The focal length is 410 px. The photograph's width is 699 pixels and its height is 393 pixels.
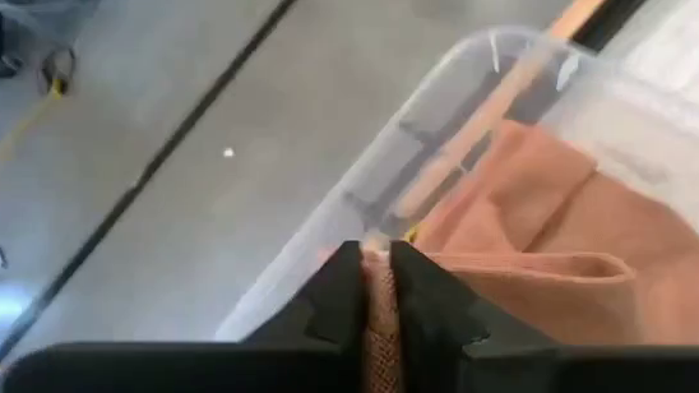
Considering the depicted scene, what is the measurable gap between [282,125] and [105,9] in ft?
5.24

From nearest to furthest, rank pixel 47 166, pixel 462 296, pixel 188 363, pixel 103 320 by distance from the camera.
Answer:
pixel 188 363, pixel 462 296, pixel 103 320, pixel 47 166

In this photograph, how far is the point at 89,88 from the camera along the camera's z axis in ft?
7.17

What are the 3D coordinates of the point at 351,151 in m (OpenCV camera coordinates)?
(0.005, -0.155, 1.413)

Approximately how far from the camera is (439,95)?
0.22m

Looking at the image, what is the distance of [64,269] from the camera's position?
1.92m

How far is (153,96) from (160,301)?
0.96m

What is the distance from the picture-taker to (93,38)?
2295 millimetres

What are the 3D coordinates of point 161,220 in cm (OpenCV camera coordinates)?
(-79.3, 9.9, 172.1)

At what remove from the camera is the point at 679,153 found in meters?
0.29

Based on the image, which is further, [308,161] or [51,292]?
[51,292]

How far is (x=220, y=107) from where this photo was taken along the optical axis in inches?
68.03

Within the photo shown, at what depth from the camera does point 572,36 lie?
319 millimetres

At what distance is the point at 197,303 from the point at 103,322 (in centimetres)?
52.4

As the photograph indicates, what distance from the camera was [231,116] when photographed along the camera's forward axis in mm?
1687

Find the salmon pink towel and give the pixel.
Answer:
(527, 297)

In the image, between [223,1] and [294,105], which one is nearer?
[294,105]

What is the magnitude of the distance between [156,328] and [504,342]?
178.9 cm
